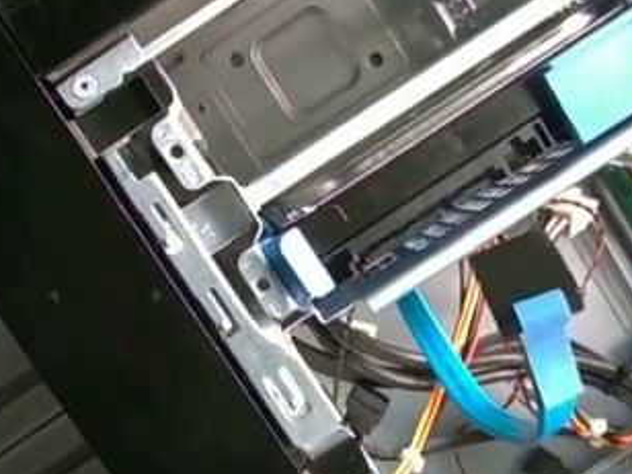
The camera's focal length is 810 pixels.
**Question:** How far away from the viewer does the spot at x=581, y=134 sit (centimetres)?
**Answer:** 19.6

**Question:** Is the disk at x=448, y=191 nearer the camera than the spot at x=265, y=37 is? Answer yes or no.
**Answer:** yes

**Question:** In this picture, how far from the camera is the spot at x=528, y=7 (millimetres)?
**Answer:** 196

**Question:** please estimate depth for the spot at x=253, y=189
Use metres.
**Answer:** 0.191

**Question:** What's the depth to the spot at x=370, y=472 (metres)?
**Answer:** 0.184

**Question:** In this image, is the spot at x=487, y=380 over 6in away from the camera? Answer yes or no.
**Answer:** yes

